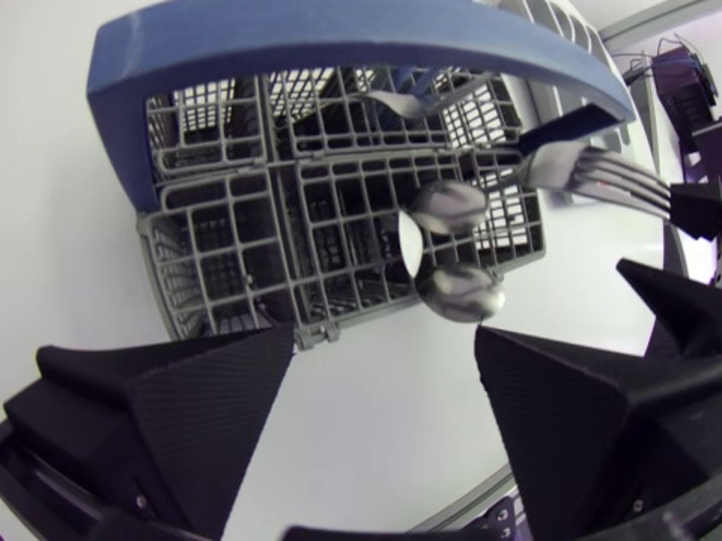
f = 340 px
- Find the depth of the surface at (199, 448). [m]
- 0.058 m
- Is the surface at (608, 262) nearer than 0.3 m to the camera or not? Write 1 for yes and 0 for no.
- 0
